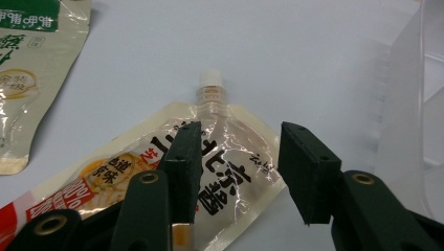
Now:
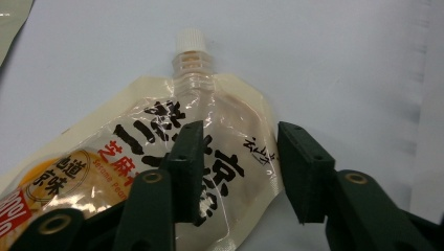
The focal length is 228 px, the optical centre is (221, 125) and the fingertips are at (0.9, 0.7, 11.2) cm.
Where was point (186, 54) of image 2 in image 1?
[208, 88]
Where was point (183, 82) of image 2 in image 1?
[204, 108]
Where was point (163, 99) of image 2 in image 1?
[188, 120]
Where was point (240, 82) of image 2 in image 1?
[247, 112]
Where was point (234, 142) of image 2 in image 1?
[242, 156]
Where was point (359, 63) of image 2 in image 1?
[336, 105]
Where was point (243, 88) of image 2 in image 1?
[249, 117]
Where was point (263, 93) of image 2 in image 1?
[265, 122]
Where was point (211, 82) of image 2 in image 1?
[225, 109]
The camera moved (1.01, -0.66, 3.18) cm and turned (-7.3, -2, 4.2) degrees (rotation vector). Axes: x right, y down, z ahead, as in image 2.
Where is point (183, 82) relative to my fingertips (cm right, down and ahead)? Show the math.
Same point in image 1: (204, 108)
Lens distortion: small
With the camera's turn undone = (204, 108) rotated by (7.3, 2, -4.2) degrees = (209, 79)
Parallax in x = 209 - 183 = 26 px
Pixels from centre = 209 - 221 = -12 px
Depth = (focal length · move right - pixels from centre · move ahead) / parallax = (228 · 1.01 - (-12) · 3.18) / 26 = (230.28 - (-38.16)) / 26 = 268.44 / 26 = 10.3 cm
Right of the camera = (x - centre x) · depth / focal length = (183 - 221) · 10.3 / 228 = -1.7 cm
Down from the camera = (y - centre y) · depth / focal length = (82 - 125) · 10.3 / 228 = -1.9 cm
From the fingertips = (right, down, depth) - fingertips = (-1.7, -1.9, 10.3) - (0.9, 0.7, 11.2) = (-2.6, -2.6, -0.9) cm
Would closing now pinch that exact spot? no
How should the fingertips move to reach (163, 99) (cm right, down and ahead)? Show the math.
Same point in image 1: (188, 120)
Lens distortion: small
With the camera's turn undone = (188, 120) rotated by (7.3, 2, -4.2) degrees = (194, 93)
Parallax in x = 194 - 163 = 31 px
Pixels from centre = 194 - 221 = -27 px
Depth = (focal length · move right - pixels from centre · move ahead) / parallax = (228 · 1.01 - (-27) · 3.18) / 31 = (230.28 - (-85.86)) / 31 = 316.14 / 31 = 10.2 cm
Right of the camera = (x - centre x) · depth / focal length = (163 - 221) · 10.2 / 228 = -2.6 cm
Down from the camera = (y - centre y) · depth / focal length = (99 - 125) · 10.2 / 228 = -1.2 cm
From the fingertips = (right, down, depth) - fingertips = (-2.6, -1.2, 10.2) - (0.9, 0.7, 11.2) = (-3.5, -1.9, -1.0) cm
Would closing now pinch that exact spot? no
